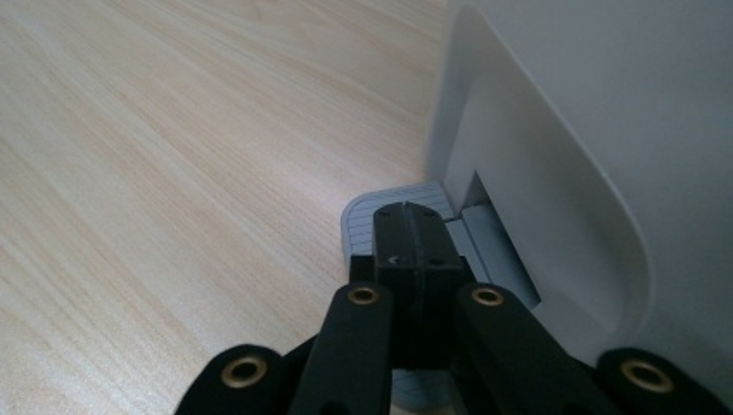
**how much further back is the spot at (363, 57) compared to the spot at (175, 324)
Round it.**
around 8 cm

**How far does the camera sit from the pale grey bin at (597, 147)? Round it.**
around 5 cm

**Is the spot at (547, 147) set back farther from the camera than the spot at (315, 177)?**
no

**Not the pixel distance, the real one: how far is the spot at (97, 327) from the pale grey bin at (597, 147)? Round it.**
around 13 cm

